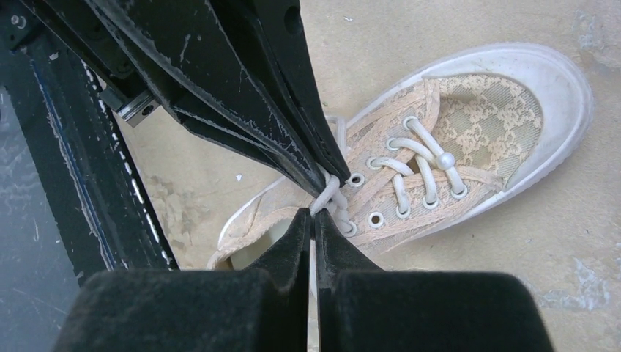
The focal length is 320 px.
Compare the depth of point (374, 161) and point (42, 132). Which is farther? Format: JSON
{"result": "point (42, 132)"}

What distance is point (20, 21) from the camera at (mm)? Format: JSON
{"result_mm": 335}

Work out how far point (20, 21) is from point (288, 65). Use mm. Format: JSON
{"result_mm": 403}

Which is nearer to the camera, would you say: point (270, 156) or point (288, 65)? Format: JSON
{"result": "point (288, 65)"}

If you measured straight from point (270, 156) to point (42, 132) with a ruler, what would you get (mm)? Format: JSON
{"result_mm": 333}

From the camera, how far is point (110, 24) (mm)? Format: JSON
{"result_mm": 75}

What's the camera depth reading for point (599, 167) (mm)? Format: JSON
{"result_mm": 194}

